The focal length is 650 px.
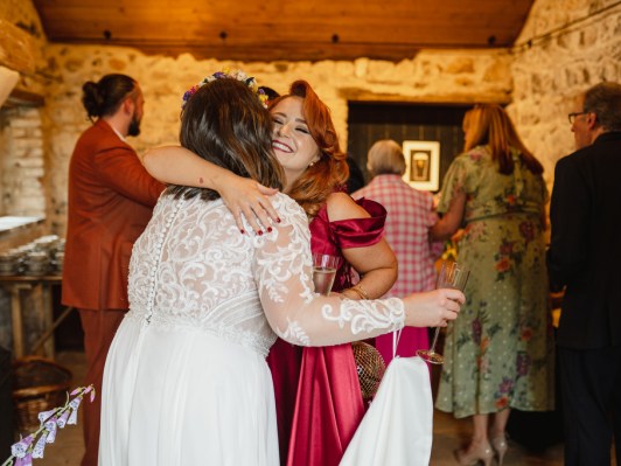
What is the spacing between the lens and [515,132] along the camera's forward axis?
3.40m

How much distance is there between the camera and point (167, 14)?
16.9 ft

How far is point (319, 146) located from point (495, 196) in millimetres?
1578

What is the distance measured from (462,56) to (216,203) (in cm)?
455

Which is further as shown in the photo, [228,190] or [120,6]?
[120,6]

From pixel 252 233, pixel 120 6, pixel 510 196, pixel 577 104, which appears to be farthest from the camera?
pixel 120 6

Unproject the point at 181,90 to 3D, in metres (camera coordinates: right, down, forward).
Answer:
(-1.08, -1.20, 5.49)

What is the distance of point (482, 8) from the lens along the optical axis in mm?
5205

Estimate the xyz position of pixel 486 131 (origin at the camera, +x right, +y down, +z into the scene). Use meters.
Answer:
(0.91, -0.53, 3.40)

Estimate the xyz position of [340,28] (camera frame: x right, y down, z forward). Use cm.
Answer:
(24, -167, 535)

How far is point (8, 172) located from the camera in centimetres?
530

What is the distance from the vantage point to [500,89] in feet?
18.4

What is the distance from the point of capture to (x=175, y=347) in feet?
4.92

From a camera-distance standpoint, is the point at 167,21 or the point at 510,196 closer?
the point at 510,196

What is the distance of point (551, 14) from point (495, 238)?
7.89 ft

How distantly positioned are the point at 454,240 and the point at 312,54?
2075mm

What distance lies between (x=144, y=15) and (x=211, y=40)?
22.4 inches

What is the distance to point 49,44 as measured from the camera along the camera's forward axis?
211 inches

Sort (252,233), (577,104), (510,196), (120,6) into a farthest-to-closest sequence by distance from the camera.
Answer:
(120,6) → (510,196) → (577,104) → (252,233)

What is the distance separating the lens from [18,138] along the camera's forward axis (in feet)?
17.2

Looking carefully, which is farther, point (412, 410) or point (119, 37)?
point (119, 37)

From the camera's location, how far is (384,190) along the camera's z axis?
3874 millimetres

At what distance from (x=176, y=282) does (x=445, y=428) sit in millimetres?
2879
